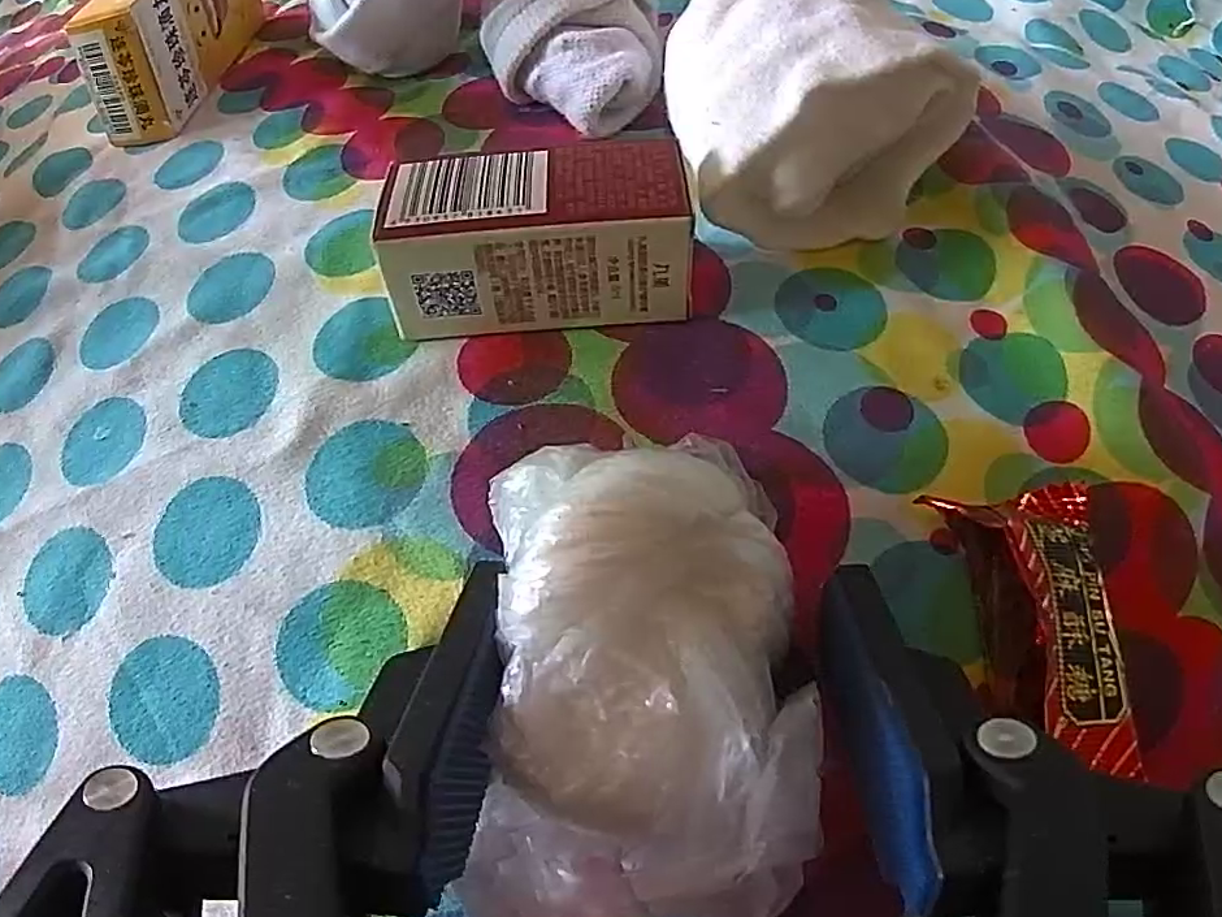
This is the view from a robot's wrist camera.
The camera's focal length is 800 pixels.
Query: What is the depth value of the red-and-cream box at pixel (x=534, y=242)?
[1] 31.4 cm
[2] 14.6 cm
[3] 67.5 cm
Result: [2]
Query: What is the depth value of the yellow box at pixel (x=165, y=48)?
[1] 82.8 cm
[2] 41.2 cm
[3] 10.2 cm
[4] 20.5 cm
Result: [4]
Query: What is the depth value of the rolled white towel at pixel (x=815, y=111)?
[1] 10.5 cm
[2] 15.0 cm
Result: [2]
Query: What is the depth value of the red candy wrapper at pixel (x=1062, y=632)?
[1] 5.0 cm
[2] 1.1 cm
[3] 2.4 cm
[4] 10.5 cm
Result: [4]
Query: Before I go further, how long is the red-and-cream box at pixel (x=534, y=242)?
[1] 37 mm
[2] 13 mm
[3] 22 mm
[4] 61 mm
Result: [4]
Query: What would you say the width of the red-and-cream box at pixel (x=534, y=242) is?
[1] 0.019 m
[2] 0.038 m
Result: [2]
